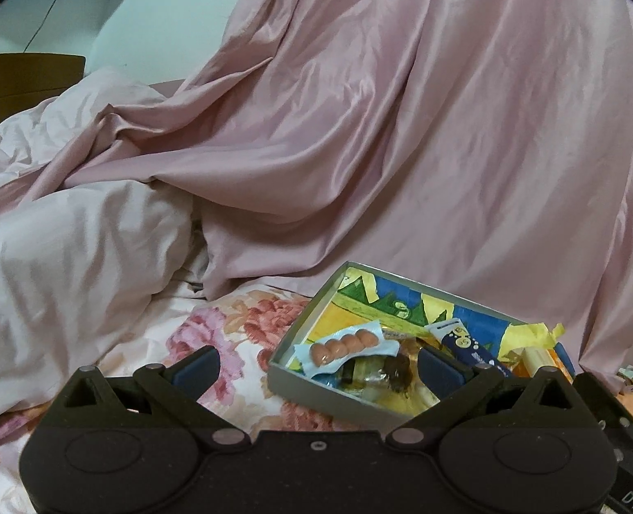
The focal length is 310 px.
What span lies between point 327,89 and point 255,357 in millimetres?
397

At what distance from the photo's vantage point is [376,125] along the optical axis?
0.399 meters

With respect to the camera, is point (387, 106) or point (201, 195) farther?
point (387, 106)

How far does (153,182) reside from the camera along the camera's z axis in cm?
30.0

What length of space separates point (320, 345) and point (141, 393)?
0.688 feet

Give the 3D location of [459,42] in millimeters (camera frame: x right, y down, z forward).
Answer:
(223, -343, 355)

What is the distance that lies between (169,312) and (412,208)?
0.425 m

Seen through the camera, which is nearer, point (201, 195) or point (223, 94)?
point (201, 195)

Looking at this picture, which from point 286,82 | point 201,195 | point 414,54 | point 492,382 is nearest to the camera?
point 492,382

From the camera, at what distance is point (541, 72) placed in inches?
13.97

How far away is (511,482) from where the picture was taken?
1.38 inches

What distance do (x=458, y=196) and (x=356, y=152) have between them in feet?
0.690

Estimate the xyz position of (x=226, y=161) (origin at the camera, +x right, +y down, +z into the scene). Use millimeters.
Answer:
(-102, -110, 327)

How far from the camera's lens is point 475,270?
1.576 ft

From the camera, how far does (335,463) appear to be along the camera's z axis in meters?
0.050

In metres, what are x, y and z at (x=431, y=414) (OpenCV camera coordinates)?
(0.029, 0.040, 0.066)

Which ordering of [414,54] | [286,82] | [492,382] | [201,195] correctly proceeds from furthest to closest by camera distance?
[286,82], [414,54], [201,195], [492,382]

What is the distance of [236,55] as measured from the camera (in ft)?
1.224

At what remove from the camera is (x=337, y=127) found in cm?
38.8

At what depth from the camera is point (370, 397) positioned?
21.3cm

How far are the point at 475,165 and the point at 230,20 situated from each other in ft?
1.632

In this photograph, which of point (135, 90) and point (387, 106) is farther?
point (135, 90)

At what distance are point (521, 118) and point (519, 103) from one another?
0.031 metres
